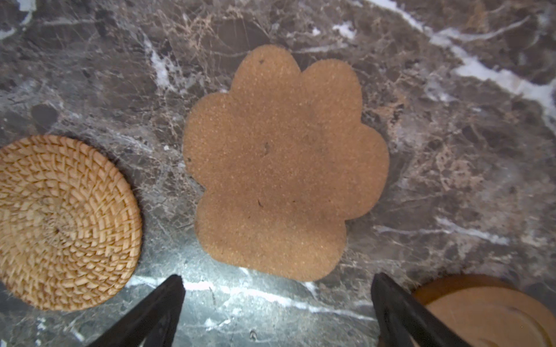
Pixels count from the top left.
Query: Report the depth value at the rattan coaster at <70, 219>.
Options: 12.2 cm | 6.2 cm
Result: 12.2 cm
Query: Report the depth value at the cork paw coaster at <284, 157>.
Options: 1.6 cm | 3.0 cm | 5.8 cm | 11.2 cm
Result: 11.2 cm
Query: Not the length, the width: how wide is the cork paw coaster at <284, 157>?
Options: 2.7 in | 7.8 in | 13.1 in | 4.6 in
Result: 4.6 in
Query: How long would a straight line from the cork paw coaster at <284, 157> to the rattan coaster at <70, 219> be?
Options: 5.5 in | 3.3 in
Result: 5.5 in
